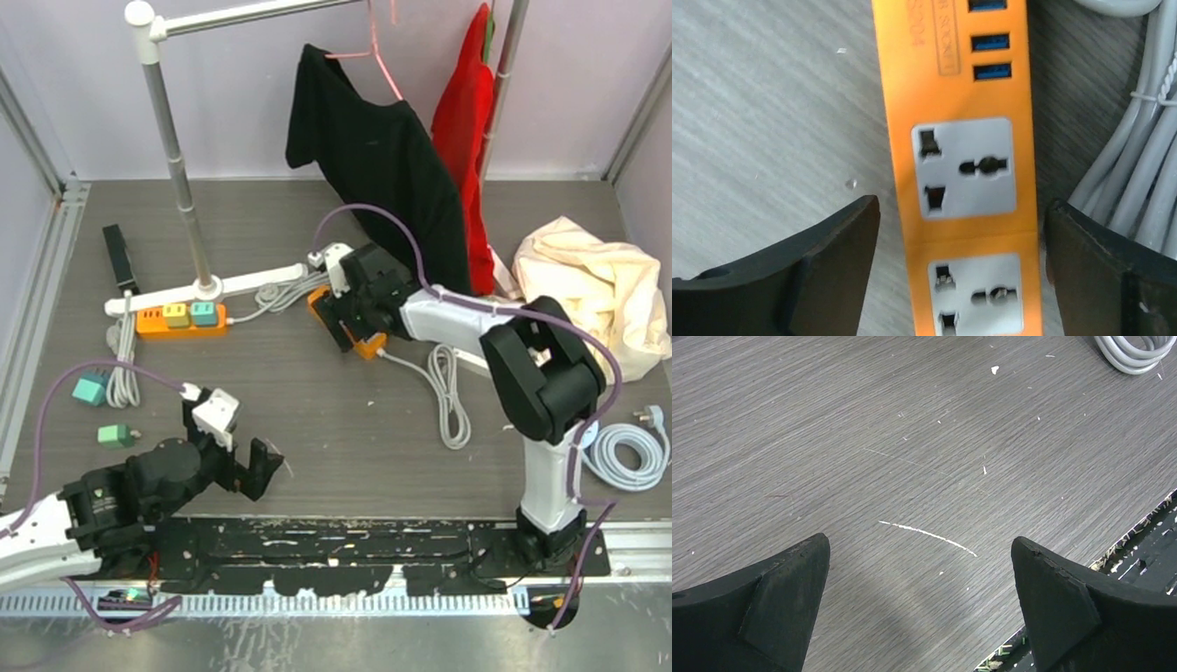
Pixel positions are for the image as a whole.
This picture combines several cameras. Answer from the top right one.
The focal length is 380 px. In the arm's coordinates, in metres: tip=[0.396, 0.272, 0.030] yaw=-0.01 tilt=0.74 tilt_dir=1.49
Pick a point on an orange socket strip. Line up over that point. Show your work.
Orange socket strip: at (960, 32)
Spot straight below the gripper: (959, 204)
Error right in the image ≈ -0.001 m
Error up in the image ≈ 0.061 m
Image right, in the arm's axes = (cos(yaw), sin(yaw)) = (cos(-0.01), sin(-0.01)) = (1.000, -0.010)
Image up, in the arm's axes = (-sin(yaw), cos(yaw)) = (0.010, 1.000)
Move = error right × image right + error up × image up = -0.001 × (1.000, -0.010) + 0.061 × (0.010, 1.000) = (0.000, 0.061) m
Goal = tip + move = (0.396, 0.272) + (0.000, 0.061) = (0.396, 0.333) m
Distance to move = √(0.000² + 0.061²) = 0.061 m
Lined up before the move (within 0.02 m)? 0.061 ≥ 0.02, so no
